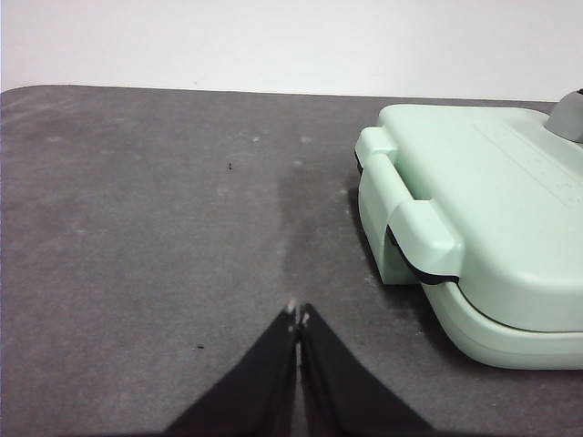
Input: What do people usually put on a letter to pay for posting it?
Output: A postage stamp
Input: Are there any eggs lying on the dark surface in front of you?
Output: No, there are no eggs on the surface.
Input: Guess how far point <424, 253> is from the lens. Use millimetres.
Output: About 228 millimeters.
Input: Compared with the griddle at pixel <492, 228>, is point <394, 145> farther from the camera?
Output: Yes.
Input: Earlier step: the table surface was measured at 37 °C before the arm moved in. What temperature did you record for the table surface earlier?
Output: 37 °C
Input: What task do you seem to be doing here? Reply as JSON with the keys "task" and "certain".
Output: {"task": "possibly approaching or working with the pale green hinged object", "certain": false}
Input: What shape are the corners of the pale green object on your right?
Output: Smooth and rounded
